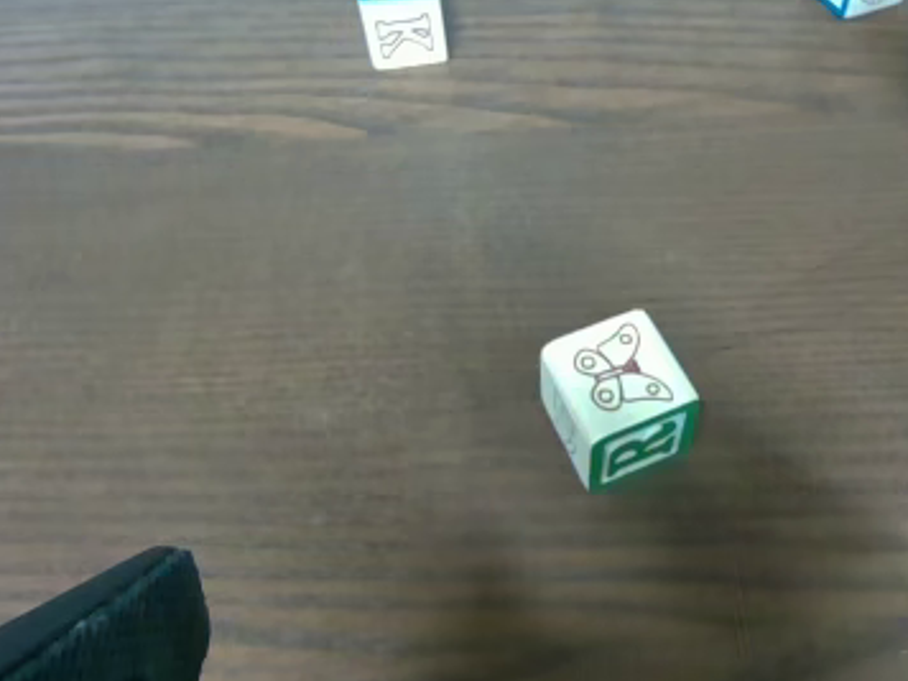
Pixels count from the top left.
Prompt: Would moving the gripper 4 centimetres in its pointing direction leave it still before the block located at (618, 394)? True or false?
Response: True

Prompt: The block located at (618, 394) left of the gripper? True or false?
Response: False

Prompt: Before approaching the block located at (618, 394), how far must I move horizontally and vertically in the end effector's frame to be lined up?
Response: Right: 1.1 centimetres; down: 3.5 centimetres

